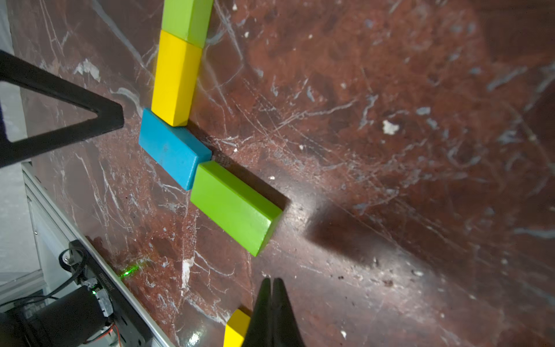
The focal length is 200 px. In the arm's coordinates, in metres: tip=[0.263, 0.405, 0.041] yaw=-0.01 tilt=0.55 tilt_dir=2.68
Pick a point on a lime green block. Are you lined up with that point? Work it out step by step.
Lime green block: at (240, 210)
Spot straight below the gripper: (296, 250)
Gap right in the picture ≈ -0.031 m
Gap up in the picture ≈ 0.024 m
Picture right, in the arm's axes = (cos(yaw), sin(yaw)) = (cos(-0.01), sin(-0.01)) = (1.000, -0.010)
Picture up, in the arm's axes = (-sin(yaw), cos(yaw)) = (0.010, 1.000)
Move = gap right × picture right + gap up × picture up = -0.031 × (1.000, -0.010) + 0.024 × (0.010, 1.000) = (-0.031, 0.024) m
New position = tip + move = (0.263, 0.405) + (-0.031, 0.024) = (0.232, 0.429) m
Distance to move = √((-0.031)² + 0.024²) = 0.039 m
Lined up (within 0.02 m)? 0.039 ≥ 0.02, so no
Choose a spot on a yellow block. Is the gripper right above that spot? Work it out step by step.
Yellow block: at (180, 55)
Spot straight below the gripper: (296, 250)
Gap right in the picture ≈ -0.073 m
Gap up in the picture ≈ 0.108 m
Picture right, in the arm's axes = (cos(yaw), sin(yaw)) = (cos(-0.01), sin(-0.01)) = (1.000, -0.010)
Picture up, in the arm's axes = (-sin(yaw), cos(yaw)) = (0.010, 1.000)
Move = gap right × picture right + gap up × picture up = -0.073 × (1.000, -0.010) + 0.108 × (0.010, 1.000) = (-0.072, 0.109) m
New position = tip + move = (0.263, 0.405) + (-0.072, 0.109) = (0.191, 0.514) m
Distance to move = √((-0.072)² + 0.109²) = 0.131 m
Lined up (within 0.02 m)? 0.131 ≥ 0.02, so no
